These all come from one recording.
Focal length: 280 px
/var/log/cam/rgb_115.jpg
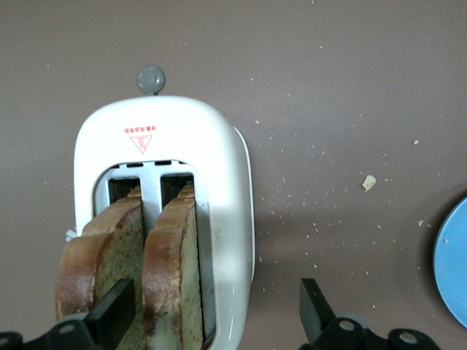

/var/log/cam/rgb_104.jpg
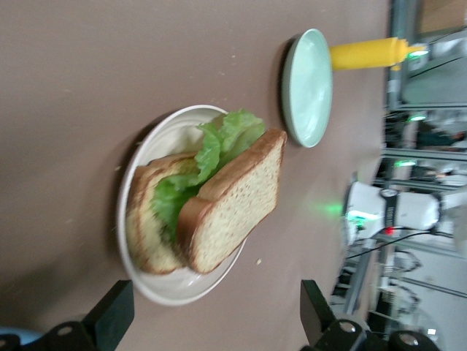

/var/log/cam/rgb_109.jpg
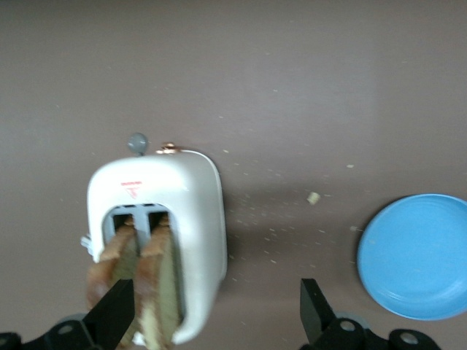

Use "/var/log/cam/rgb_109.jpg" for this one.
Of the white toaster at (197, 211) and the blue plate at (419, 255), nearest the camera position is the white toaster.
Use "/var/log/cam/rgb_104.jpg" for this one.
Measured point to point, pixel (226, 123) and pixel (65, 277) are 7 inches apart.
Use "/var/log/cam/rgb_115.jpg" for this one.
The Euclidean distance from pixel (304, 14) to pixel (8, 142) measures 17 inches.
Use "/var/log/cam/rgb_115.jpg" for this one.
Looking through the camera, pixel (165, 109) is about 8 inches away.
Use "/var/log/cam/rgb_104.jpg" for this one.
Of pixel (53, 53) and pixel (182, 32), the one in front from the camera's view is pixel (53, 53).
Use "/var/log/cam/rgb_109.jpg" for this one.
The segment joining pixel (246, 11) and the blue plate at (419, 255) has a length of 18 inches.
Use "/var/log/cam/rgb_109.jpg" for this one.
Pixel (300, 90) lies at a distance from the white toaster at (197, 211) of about 10 inches.
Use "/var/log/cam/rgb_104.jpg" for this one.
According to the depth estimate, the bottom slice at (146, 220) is 9 inches from the camera.
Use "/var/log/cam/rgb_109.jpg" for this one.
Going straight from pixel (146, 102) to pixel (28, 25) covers 9 inches.
